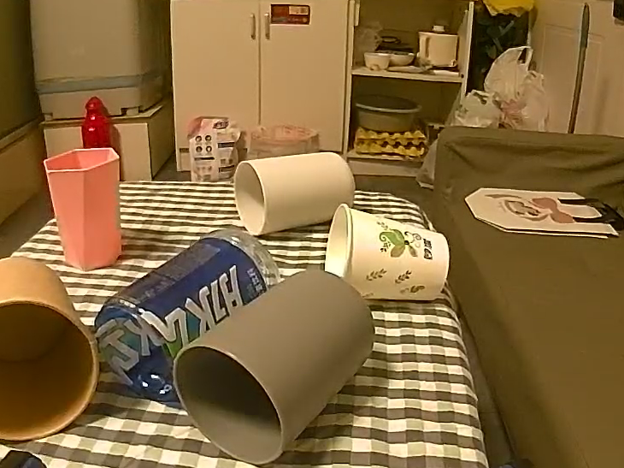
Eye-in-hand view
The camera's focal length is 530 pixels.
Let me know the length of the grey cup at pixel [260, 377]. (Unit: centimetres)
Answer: 11.4cm
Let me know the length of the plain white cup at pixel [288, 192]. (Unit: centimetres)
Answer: 11.9cm
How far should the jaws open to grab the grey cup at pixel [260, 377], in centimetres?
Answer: 6.4cm
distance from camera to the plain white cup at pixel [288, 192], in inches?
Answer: 18.5in
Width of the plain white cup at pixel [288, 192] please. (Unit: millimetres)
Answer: 66mm
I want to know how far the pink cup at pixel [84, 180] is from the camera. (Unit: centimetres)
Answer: 39.2cm
